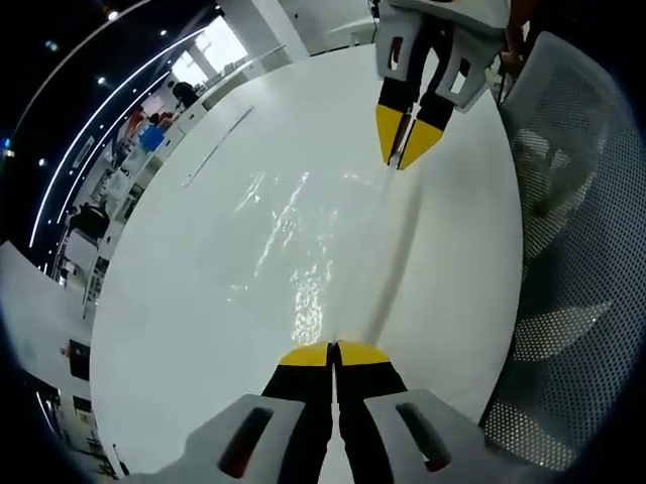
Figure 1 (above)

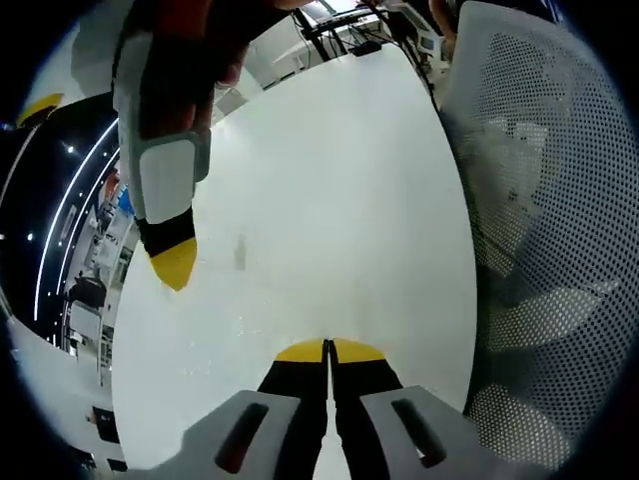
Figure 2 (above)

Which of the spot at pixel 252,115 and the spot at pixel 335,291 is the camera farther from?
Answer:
the spot at pixel 252,115
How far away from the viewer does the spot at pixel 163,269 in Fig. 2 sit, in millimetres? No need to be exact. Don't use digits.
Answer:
seventy-nine millimetres
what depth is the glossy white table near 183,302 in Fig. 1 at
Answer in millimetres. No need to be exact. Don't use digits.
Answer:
two hundred forty-five millimetres
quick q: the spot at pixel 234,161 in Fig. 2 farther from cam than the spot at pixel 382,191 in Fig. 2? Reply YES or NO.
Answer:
YES
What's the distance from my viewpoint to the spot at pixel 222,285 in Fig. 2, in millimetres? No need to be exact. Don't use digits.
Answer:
two hundred fifty-eight millimetres
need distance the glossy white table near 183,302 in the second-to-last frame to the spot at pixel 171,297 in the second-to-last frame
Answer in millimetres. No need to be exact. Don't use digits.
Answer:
forty-one millimetres
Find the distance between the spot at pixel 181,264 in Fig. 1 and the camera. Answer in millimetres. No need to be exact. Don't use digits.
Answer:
two hundred eighty-seven millimetres
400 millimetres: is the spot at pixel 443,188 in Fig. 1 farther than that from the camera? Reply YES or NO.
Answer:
NO
